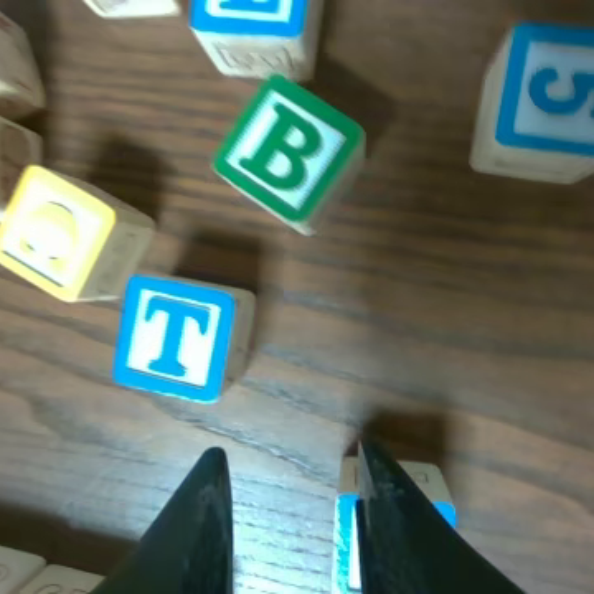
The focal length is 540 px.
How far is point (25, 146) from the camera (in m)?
0.171
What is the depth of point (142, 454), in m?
0.177
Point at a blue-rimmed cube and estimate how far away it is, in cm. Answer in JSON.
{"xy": [182, 348], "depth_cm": 14.3}
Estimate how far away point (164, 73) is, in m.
0.174
